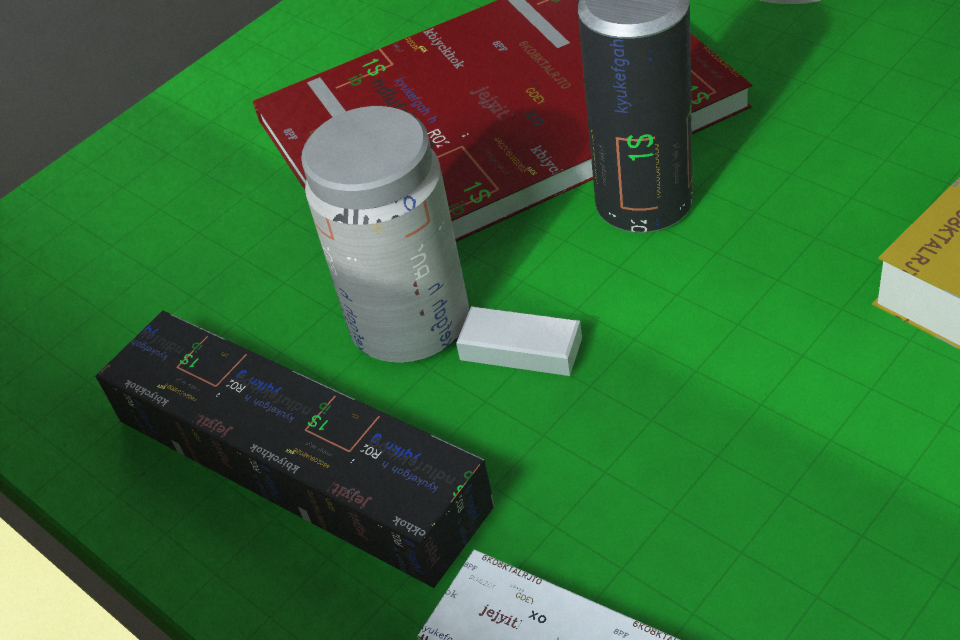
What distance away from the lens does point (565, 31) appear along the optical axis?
0.794 metres

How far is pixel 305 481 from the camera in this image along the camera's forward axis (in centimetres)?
55.9

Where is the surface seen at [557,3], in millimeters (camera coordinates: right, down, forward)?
(49, -202, 816)

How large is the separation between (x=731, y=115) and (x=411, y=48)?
0.206 m

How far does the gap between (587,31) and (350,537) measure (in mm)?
260

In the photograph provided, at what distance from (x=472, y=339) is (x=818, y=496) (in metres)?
0.181

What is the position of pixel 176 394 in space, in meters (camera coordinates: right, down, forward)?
(-0.143, 0.035, 0.604)

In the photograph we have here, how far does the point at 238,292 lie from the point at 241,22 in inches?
20.99

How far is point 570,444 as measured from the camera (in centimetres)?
60.0

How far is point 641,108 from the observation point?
0.622 meters

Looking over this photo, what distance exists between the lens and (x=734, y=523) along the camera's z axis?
0.559 metres

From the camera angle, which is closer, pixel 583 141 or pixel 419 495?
pixel 419 495

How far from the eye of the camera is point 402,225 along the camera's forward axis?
1.892 feet

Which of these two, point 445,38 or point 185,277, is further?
point 445,38

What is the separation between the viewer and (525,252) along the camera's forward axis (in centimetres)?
69.1

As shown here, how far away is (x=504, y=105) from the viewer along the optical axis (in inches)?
29.63
